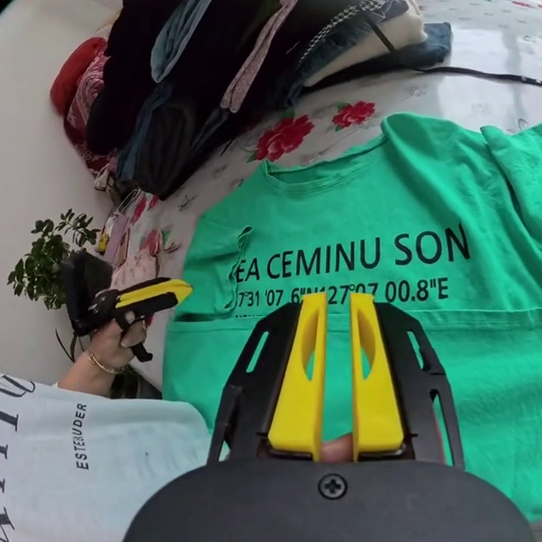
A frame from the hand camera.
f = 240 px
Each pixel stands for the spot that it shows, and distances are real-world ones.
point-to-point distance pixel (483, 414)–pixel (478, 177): 9.6 in.
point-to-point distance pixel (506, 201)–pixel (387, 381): 9.5 in.
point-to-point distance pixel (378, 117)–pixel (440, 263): 10.8 in.
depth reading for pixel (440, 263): 7.8 in.
